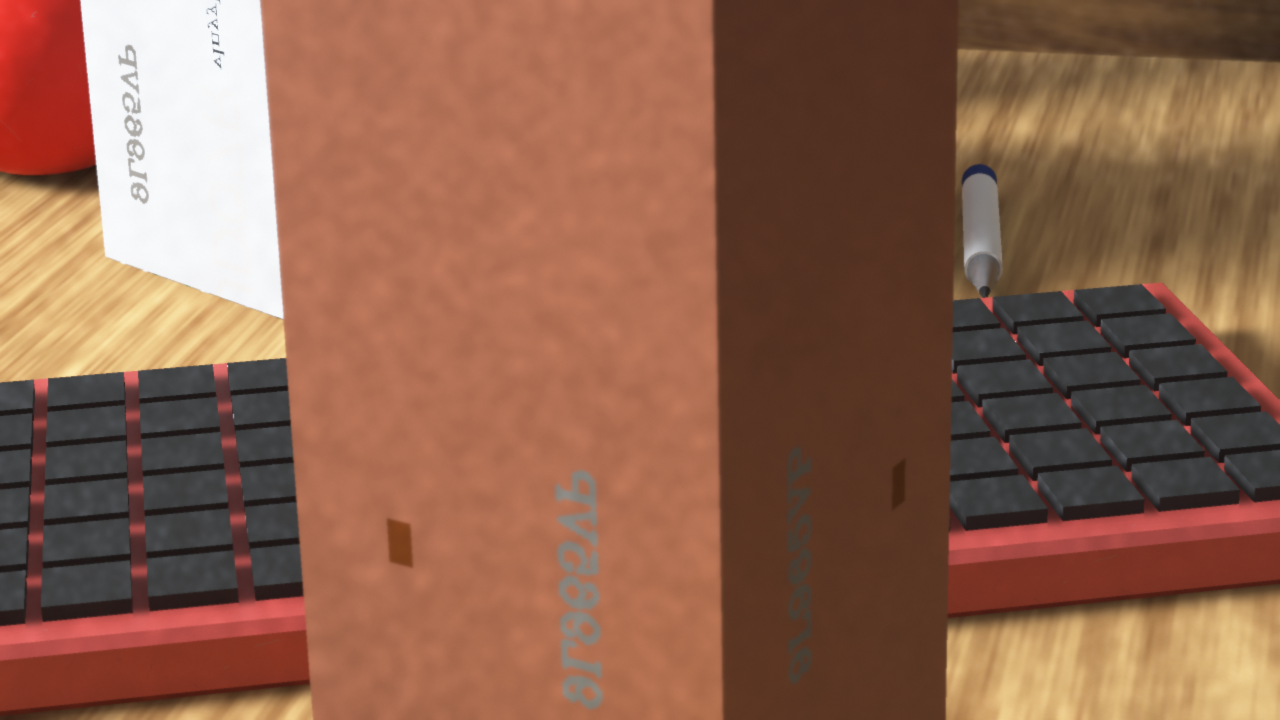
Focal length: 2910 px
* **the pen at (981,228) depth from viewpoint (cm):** 72.1
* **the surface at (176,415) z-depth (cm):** 60.2
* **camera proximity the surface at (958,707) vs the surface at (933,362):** surface at (933,362)
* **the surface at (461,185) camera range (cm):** 37.3
